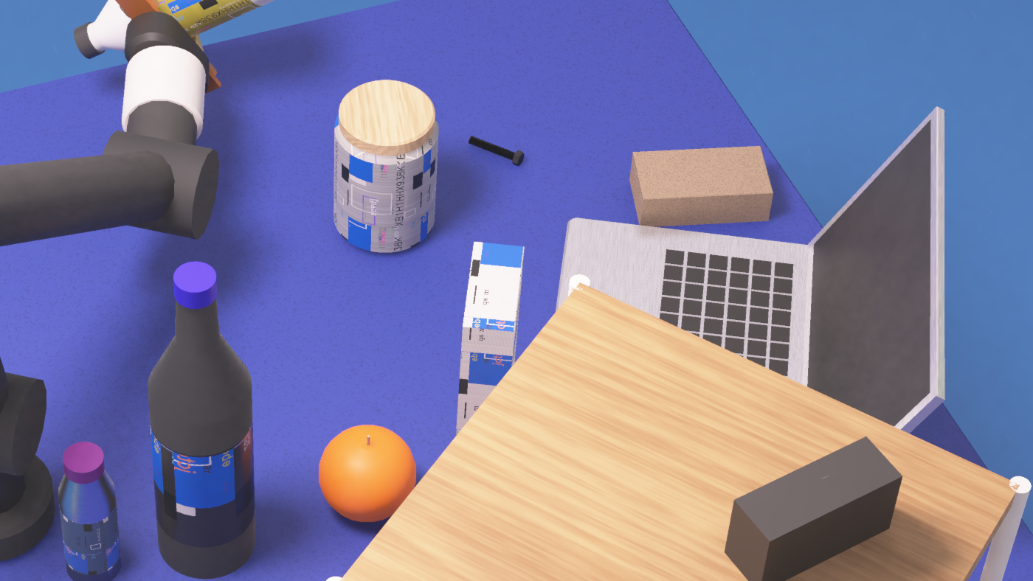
(1) Estimate the distance that separates the box at (700, 186) and the point at (54, 43). [m]
Solution: 1.49
(2) the depth at the bolt at (498, 150), in m?
Solution: 2.41
(3) Would you say the block at (813, 513) or the jar at (385, 166) is farther from the camera?
Solution: jar
